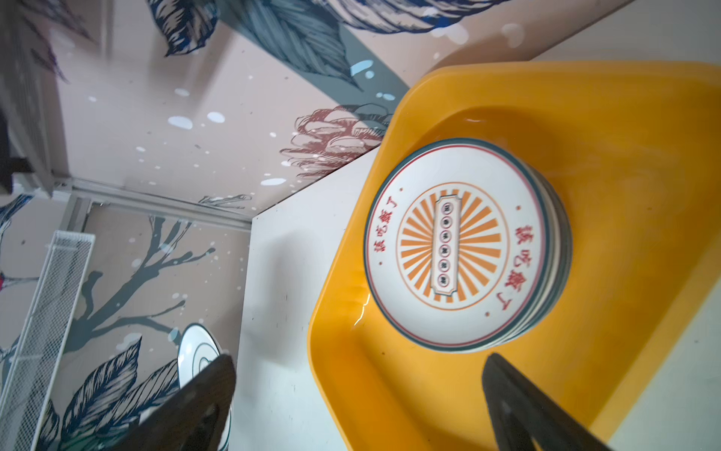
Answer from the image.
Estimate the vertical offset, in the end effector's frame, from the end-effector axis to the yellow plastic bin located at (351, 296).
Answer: 15.1cm down
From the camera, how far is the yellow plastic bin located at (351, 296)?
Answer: 34.3cm
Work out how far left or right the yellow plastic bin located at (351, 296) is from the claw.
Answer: 0.7cm left
